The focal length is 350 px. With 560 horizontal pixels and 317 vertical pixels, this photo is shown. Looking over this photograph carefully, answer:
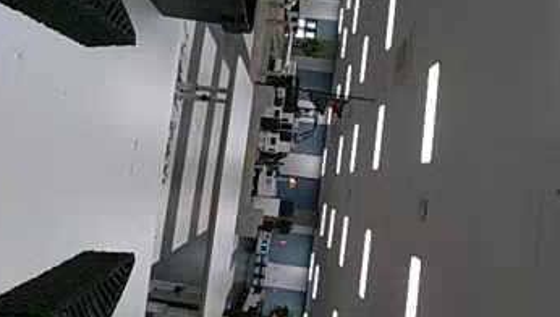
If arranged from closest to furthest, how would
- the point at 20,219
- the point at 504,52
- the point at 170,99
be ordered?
the point at 20,219 < the point at 170,99 < the point at 504,52

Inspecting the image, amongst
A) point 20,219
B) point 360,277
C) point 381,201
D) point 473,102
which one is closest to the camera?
point 20,219

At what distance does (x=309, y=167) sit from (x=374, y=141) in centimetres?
572.7

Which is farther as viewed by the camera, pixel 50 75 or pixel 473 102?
pixel 473 102

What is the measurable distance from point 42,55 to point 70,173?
0.13 metres

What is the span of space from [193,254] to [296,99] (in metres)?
6.89

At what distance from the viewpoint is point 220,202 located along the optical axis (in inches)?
53.31

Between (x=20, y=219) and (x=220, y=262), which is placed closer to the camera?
(x=20, y=219)

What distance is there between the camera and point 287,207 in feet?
42.57

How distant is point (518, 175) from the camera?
2726 millimetres

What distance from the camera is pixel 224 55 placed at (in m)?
4.43

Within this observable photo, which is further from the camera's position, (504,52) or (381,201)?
(381,201)

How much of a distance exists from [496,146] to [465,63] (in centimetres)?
123.1

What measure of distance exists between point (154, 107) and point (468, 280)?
3461 mm

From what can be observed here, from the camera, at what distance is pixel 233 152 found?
4.978 ft

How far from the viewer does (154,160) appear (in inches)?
23.98

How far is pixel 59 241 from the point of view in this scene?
36.9 centimetres

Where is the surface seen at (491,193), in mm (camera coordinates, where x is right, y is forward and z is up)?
(1794, 3043, -295)

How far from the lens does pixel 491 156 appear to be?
311.7 centimetres

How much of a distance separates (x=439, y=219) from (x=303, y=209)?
9142 millimetres

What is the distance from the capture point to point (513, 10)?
10.083 feet

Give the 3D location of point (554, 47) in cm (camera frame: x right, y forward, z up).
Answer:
(194.7, 252.3, 79.0)

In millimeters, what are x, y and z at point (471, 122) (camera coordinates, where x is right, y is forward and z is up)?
(1900, 3527, 364)
